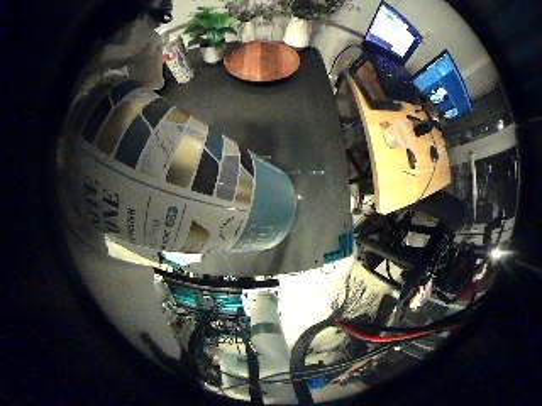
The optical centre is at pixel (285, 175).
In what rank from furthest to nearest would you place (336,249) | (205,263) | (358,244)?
(358,244) > (336,249) > (205,263)

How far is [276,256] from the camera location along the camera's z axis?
0.295 metres

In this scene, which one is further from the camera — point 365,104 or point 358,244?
point 358,244

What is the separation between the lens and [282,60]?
1.178 ft

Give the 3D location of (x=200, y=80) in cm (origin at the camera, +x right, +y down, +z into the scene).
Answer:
(-30.8, -32.4, 32.7)

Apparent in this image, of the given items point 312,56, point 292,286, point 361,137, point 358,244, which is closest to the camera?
point 312,56

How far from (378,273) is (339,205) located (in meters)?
1.155

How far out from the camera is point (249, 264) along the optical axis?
278 mm

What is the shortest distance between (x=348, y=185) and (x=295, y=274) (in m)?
1.168

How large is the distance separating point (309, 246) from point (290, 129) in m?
0.331

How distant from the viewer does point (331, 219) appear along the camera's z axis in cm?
33.6

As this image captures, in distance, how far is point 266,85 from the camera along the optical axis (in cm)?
36.5

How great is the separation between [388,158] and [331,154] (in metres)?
0.285

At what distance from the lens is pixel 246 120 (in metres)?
0.335

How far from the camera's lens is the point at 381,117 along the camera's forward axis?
0.459 metres

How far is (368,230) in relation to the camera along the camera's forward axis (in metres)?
1.073

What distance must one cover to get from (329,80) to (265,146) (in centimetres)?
38.2

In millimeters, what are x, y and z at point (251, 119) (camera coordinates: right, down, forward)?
(-103, -149, 338)

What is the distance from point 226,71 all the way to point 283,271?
2.184 ft

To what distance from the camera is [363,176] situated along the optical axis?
1127mm

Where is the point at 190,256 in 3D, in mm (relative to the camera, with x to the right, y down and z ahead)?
(-254, 221, 237)

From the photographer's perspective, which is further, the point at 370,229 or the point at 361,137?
the point at 370,229

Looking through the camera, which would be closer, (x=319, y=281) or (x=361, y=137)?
(x=361, y=137)
